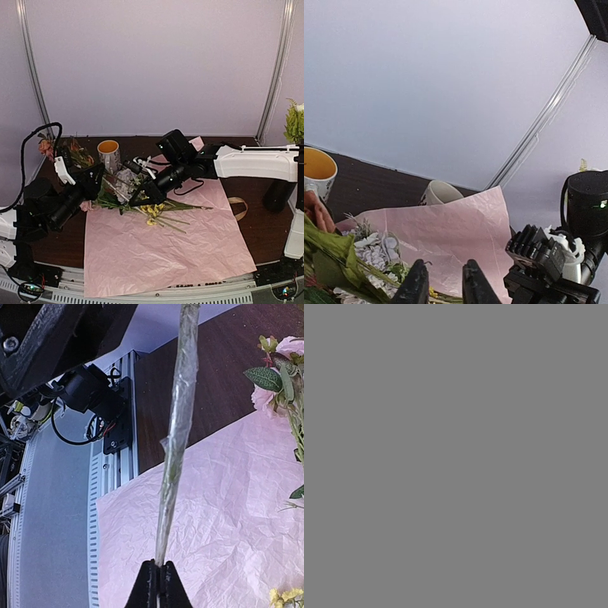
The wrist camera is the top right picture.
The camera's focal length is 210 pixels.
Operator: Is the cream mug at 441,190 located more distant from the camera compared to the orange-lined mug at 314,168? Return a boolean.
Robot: True
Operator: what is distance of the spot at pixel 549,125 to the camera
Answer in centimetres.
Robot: Around 88.2 centimetres.
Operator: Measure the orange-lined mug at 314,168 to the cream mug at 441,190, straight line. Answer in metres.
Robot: Around 0.274 metres.
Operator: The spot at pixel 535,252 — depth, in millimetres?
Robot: Around 123 millimetres.
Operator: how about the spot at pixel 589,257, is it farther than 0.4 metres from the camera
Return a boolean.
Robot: False
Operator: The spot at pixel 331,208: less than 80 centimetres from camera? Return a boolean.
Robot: True
